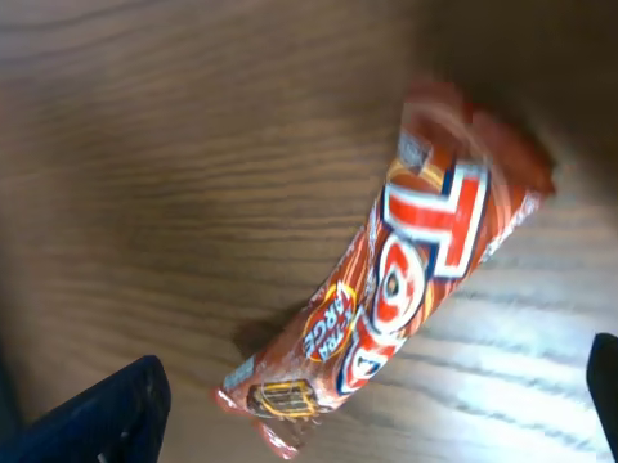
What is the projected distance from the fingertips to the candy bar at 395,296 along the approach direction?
3.7 centimetres.
